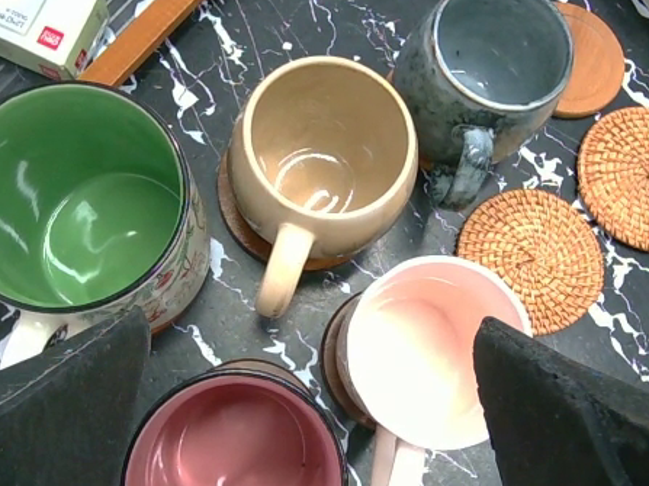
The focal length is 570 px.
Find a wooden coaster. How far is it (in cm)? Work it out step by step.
Pixel: (526, 235)
Edges: (487, 201), (588, 307)
Span in pixels = sqrt((588 - 487)^2 + (307 - 201)^2) = 146 px
Physical span ≈ 9.4 cm
Depth = focal length * physical span / span in pixels = 570 * 9.4 / 146 = 36.7 cm
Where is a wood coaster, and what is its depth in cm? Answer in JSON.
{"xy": [597, 73], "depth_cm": 40.3}
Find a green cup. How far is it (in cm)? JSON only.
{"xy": [74, 218], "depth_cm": 33.2}
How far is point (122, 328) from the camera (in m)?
0.133
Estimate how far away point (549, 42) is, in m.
0.319
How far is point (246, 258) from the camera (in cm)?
35.8
